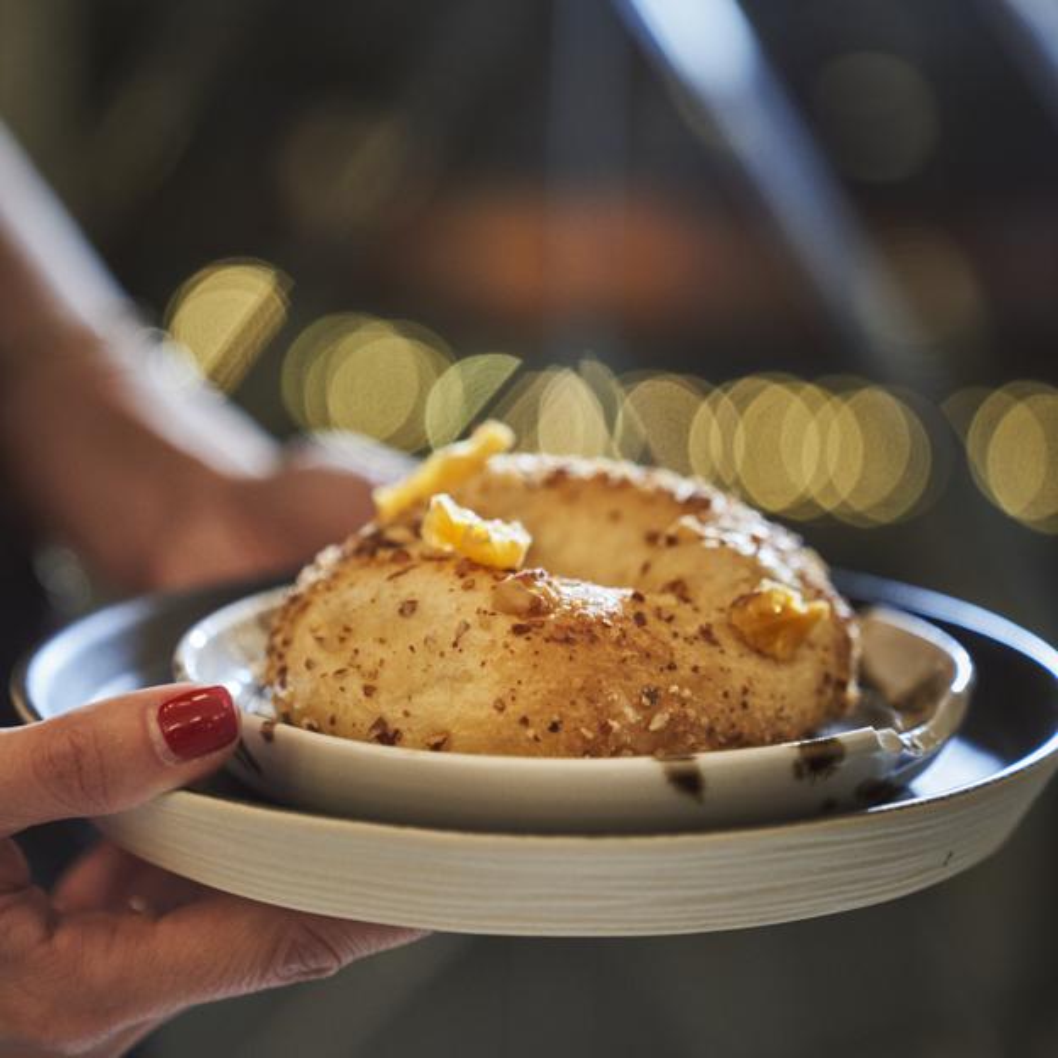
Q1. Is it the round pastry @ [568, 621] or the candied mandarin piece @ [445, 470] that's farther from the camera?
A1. My answer is the candied mandarin piece.

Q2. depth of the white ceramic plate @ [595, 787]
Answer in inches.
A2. Depth: 14.4in.

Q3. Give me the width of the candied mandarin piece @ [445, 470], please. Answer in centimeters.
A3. Around 0.9cm across.

